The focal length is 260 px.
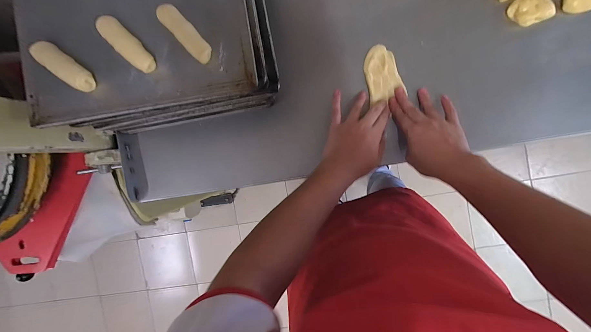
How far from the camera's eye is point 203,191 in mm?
606

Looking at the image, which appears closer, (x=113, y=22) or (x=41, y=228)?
(x=113, y=22)

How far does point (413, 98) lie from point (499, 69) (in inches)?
6.68

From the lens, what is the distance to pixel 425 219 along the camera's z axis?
1.659 feet

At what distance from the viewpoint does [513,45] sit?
0.472 m

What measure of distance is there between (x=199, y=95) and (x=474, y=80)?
501mm

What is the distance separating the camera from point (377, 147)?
0.431 metres

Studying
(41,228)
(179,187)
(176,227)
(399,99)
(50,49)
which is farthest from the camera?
(176,227)

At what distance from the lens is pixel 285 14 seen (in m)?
0.515

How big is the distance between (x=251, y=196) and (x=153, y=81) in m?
1.105

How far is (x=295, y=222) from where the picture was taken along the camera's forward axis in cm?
34.4

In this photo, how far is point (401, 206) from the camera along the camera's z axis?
0.548 metres

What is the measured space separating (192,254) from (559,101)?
1.580 meters

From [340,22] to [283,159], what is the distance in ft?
0.973

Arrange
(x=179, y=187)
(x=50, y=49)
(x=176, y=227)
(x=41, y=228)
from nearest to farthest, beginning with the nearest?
(x=50, y=49) → (x=179, y=187) → (x=41, y=228) → (x=176, y=227)

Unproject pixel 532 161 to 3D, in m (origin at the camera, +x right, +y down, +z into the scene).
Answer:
(1.148, -0.021, 1.236)

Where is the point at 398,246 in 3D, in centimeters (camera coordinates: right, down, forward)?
(13.7, 10.7, 34.0)

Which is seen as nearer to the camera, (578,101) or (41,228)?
(578,101)

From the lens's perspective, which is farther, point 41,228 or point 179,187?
point 41,228

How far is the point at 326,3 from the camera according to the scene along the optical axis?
50.6 cm

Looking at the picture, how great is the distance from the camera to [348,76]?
50.3 cm

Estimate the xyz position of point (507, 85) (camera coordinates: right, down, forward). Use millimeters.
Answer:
(411, -155, 494)

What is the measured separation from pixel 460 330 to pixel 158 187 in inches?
23.13
